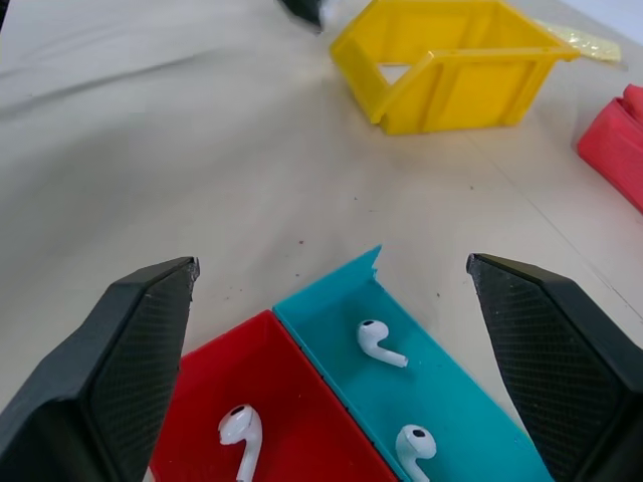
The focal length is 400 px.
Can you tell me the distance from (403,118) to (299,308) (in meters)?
0.212

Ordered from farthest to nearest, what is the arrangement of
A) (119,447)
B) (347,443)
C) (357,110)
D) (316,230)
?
(357,110) > (316,230) > (347,443) > (119,447)

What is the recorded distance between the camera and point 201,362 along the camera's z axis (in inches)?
7.17

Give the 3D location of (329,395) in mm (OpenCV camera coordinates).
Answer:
(6, 69, 177)

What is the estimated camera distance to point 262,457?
178mm

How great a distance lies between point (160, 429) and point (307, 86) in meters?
0.378

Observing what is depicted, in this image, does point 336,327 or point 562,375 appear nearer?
point 562,375

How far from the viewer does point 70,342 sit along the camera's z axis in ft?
0.202

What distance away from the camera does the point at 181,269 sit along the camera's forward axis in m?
0.092

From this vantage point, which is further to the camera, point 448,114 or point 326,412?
point 448,114

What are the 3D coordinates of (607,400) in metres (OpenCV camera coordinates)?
(0.043, 0.023, 0.058)

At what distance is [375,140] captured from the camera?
35.8cm

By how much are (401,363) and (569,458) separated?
0.148 metres

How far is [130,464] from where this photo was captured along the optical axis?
64 mm

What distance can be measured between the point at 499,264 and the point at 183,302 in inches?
2.85

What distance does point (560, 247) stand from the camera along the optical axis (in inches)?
11.91

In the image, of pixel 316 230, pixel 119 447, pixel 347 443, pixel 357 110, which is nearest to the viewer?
pixel 119 447

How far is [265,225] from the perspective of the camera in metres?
0.280

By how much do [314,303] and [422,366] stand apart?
6.9 cm

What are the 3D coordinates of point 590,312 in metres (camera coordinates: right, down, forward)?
(0.047, 0.012, 0.067)

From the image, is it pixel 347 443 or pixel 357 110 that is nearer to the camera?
pixel 347 443

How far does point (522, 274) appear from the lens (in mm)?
79

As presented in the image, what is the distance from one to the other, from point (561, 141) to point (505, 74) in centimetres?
11.0
